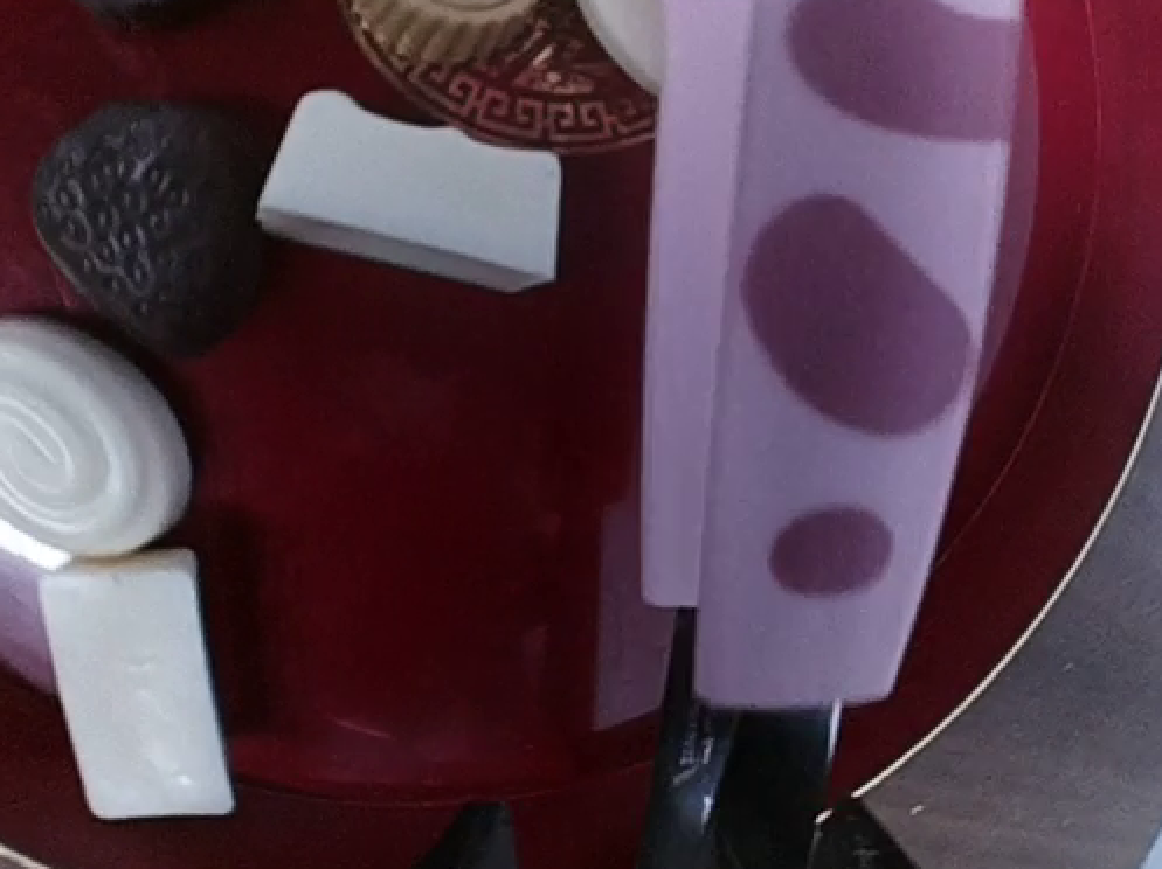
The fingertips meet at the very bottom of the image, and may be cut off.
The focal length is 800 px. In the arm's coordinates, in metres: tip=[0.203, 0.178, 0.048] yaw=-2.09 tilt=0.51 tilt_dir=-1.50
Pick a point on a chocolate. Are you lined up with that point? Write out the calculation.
Chocolate: at (146, 195)
Spot straight below the gripper: (659, 836)
Error right in the picture ≈ -0.055 m
Error up in the picture ≈ 0.082 m
Picture right, in the arm's axes = (cos(yaw), sin(yaw)) = (cos(-2.09), sin(-2.09)) = (-0.496, -0.868)
Picture up, in the arm's axes = (-sin(yaw), cos(yaw)) = (0.868, -0.496)
Move = error right × picture right + error up × picture up = -0.055 × (-0.496, -0.868) + 0.082 × (0.868, -0.496) = (0.098, 0.007) m
Target = tip + move = (0.203, 0.178) + (0.098, 0.007) = (0.301, 0.185) m
Distance to move = √(0.098² + 0.007²) = 0.098 m
Lined up (within 0.02 m)? 0.098 ≥ 0.02, so no
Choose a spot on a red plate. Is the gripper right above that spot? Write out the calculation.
Red plate: at (436, 641)
Spot straight below the gripper: (659, 836)
Error right in the picture ≈ -0.020 m
Error up in the picture ≈ 0.016 m
Picture right, in the arm's axes = (cos(yaw), sin(yaw)) = (cos(-2.09), sin(-2.09)) = (-0.496, -0.868)
Picture up, in the arm's axes = (-sin(yaw), cos(yaw)) = (0.868, -0.496)
Move = error right × picture right + error up × picture up = -0.020 × (-0.496, -0.868) + 0.016 × (0.868, -0.496) = (0.024, 0.009) m
Target = tip + move = (0.203, 0.178) + (0.024, 0.009) = (0.227, 0.187) m
Distance to move = √(0.024² + 0.009²) = 0.026 m
Lined up (within 0.02 m)? 0.026 ≥ 0.02, so no
